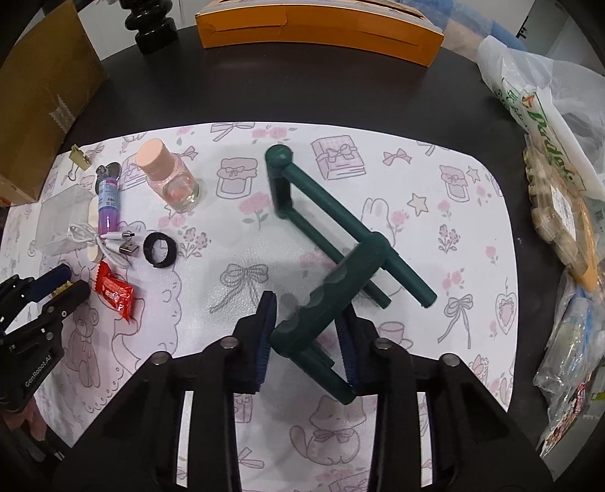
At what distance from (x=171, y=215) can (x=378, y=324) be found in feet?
0.551

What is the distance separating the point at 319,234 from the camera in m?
0.150

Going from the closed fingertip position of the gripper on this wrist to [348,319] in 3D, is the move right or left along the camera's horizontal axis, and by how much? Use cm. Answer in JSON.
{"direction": "right", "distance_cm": 1.9}

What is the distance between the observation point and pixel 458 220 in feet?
0.540

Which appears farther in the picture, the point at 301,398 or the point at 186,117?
the point at 186,117

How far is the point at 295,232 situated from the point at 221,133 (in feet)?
0.370

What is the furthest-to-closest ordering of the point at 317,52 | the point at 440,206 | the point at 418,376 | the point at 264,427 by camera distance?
the point at 317,52 → the point at 440,206 → the point at 264,427 → the point at 418,376

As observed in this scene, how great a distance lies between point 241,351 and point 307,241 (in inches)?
3.62

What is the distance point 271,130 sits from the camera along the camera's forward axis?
183 mm

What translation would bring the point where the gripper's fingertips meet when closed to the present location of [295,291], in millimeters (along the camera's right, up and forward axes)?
(-6, 3, 16)

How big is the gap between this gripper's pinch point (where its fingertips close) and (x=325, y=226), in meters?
0.056

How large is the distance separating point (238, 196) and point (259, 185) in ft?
0.057

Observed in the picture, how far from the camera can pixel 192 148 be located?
176 mm

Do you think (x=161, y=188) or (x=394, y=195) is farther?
(x=394, y=195)

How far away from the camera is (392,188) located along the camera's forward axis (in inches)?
6.68

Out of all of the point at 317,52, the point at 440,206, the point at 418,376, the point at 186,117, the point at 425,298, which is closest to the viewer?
the point at 418,376

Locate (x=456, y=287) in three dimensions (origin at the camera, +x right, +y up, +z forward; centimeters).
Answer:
(11.7, -3.7, 14.8)

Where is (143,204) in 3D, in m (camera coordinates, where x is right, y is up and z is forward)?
(-0.133, 0.029, 0.160)

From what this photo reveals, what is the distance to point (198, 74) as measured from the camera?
21.2 cm

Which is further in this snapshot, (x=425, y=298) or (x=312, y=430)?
(x=312, y=430)

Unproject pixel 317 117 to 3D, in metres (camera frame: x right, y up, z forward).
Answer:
(0.012, 0.109, 0.189)

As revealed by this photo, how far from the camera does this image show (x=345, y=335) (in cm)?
9.4

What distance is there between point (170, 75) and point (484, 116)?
43.5 cm

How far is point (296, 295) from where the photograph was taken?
0.473 feet

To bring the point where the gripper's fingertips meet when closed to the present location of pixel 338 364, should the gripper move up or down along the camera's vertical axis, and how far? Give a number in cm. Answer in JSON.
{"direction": "down", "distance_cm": 4.3}

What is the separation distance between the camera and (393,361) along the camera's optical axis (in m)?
0.067

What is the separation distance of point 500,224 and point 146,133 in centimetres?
36.9
